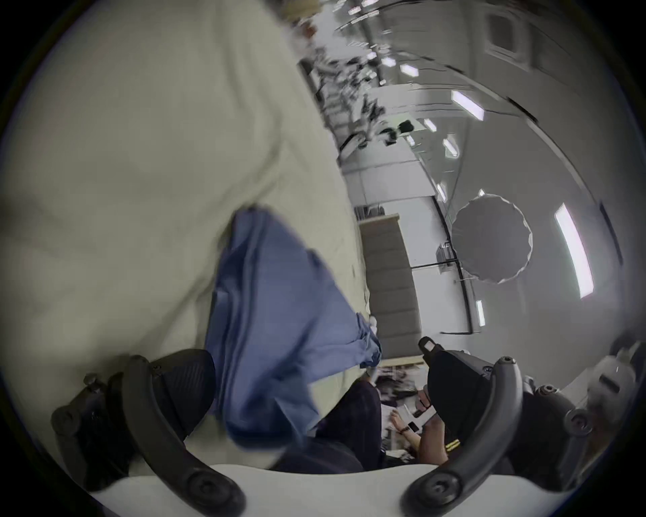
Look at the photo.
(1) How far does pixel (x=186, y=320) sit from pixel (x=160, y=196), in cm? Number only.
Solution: 8
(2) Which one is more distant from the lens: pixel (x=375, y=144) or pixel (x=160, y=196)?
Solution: pixel (x=375, y=144)
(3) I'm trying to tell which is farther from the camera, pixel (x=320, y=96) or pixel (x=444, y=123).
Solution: pixel (x=444, y=123)
